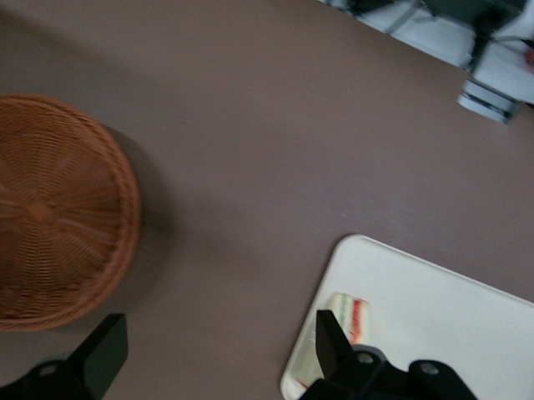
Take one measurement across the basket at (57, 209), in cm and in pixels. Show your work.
Real size ≈ 26.7 cm
Edge pixels: (70, 106), (70, 321)
Size in pixels = 321 - 106 = 215 px
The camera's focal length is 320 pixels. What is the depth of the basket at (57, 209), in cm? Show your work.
Distance from the camera = focal length · real size / size in pixels = 320 · 26.7 / 215 = 39.7 cm
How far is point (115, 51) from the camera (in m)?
0.450
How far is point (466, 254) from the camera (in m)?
0.468
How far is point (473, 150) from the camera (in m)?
0.465
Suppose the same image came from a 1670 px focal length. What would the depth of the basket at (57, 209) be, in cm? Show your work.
Distance from the camera = focal length · real size / size in pixels = 1670 · 26.7 / 215 = 207.4 cm
